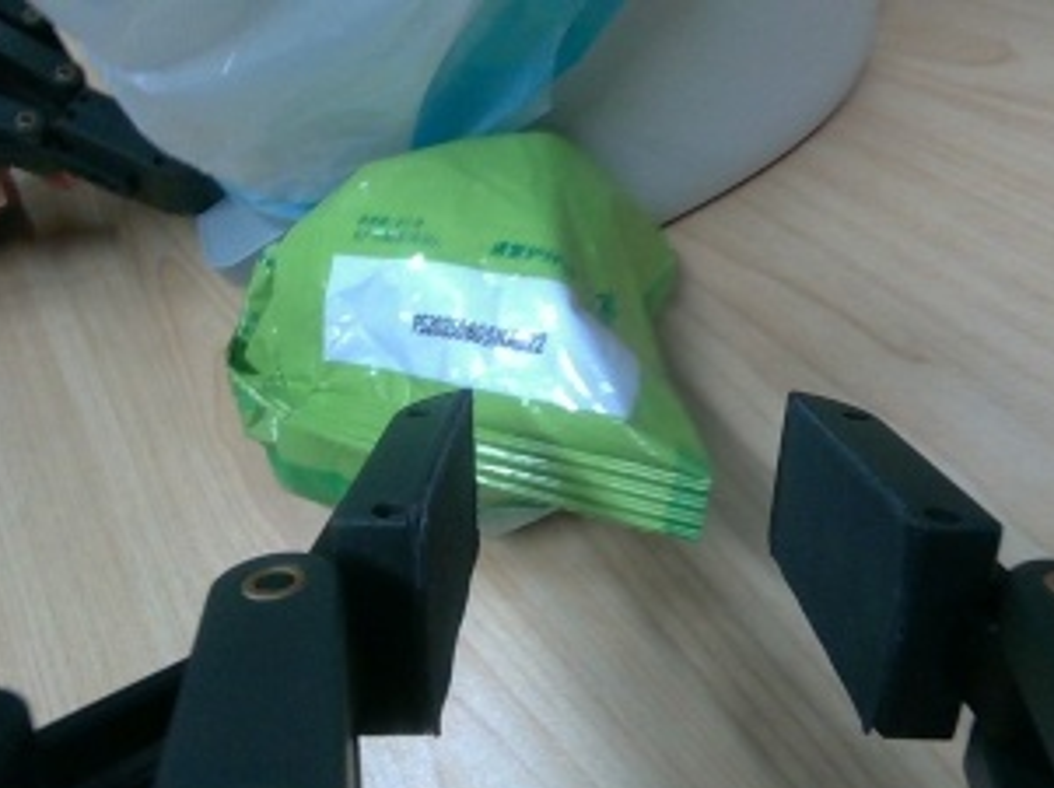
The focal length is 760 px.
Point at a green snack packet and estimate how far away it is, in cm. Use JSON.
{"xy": [474, 271], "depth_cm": 13.4}
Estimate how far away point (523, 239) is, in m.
0.132
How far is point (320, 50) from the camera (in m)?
0.130
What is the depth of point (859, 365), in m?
0.173
